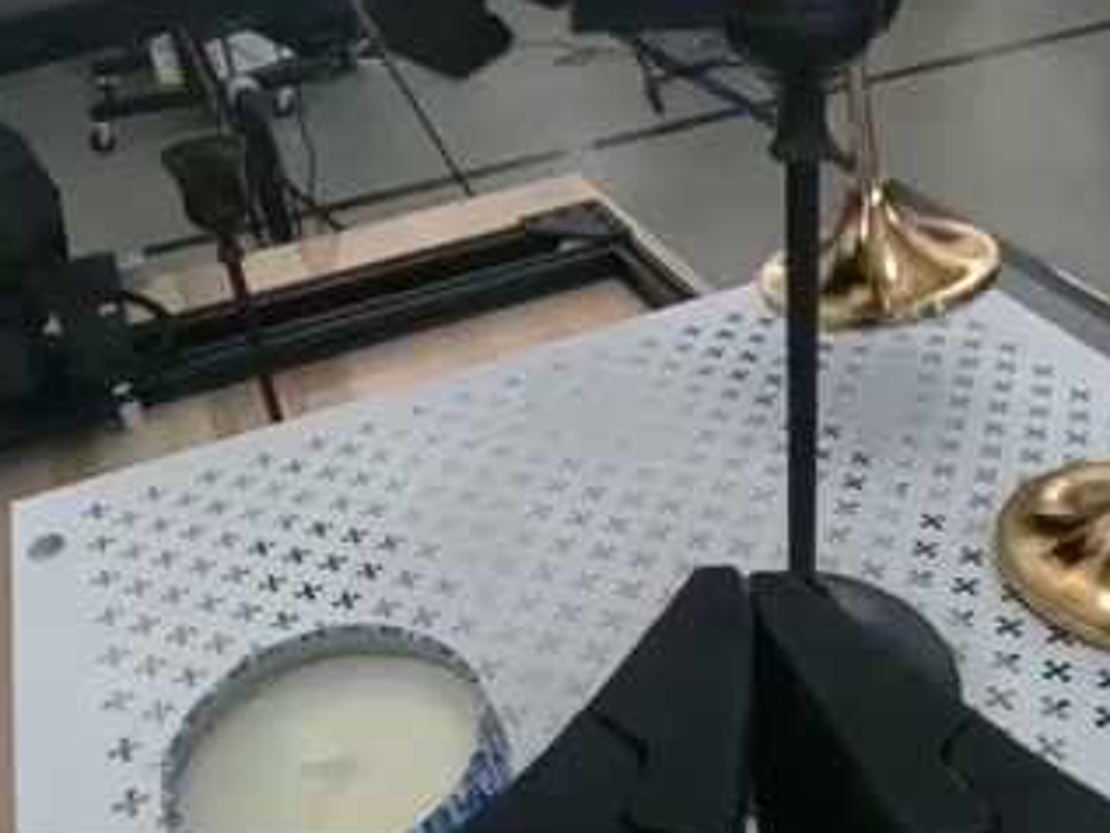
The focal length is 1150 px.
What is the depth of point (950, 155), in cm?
286.9
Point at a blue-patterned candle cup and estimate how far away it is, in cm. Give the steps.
Pixel: (337, 747)
Opposite edges: (177, 731), (503, 736)
Size in the image = √((503 - 177)² + (736 - 731)²) = 326 px
Real size ≈ 6.2 cm
Depth = focal length × real size / size in the image = 1150 × 6.2 / 326 = 21.9 cm
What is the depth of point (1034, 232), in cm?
251.0
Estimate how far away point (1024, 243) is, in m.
2.48
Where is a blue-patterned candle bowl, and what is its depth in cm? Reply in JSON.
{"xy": [337, 642], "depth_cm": 22.6}
